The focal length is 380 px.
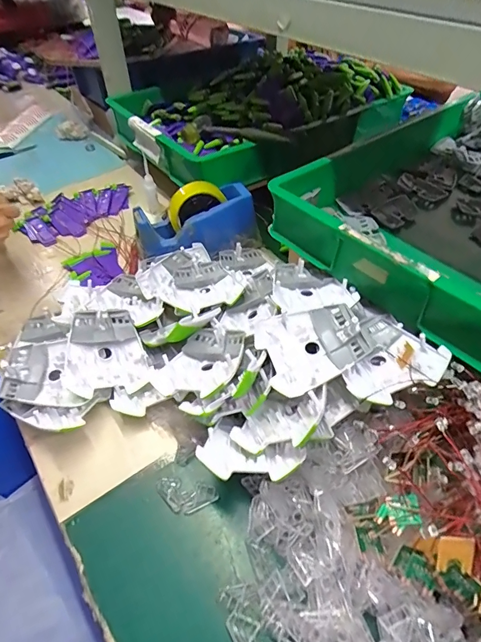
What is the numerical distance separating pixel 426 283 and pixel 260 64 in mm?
645

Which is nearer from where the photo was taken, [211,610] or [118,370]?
[211,610]

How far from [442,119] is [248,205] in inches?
14.79

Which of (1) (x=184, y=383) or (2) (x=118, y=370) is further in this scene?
(2) (x=118, y=370)

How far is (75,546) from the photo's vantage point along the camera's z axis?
0.366 m

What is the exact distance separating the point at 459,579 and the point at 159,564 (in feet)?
0.831

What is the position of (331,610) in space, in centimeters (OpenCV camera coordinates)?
(7.1, 22.6, 29.7)

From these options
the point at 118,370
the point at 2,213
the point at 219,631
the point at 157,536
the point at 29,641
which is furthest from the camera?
the point at 29,641

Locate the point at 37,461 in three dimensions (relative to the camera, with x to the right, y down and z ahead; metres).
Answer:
(-0.227, 0.157, 0.424)

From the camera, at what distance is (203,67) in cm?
90.3

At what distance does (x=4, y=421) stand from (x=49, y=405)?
273mm

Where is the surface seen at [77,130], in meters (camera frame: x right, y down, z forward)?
(-0.424, -0.496, 0.992)

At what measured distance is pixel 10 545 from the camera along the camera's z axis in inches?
27.56

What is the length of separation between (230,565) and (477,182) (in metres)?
0.653

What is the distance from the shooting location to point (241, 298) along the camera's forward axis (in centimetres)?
51.8

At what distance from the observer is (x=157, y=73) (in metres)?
0.827

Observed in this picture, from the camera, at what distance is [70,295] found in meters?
0.546

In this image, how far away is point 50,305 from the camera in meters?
0.559

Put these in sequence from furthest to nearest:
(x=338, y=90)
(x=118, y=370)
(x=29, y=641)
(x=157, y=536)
1. (x=338, y=90)
2. (x=29, y=641)
3. (x=118, y=370)
4. (x=157, y=536)

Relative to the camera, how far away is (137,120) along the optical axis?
69.9 centimetres

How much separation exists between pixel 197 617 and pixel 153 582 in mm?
50

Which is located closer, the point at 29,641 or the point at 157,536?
the point at 157,536

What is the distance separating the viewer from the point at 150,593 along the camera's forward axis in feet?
1.126
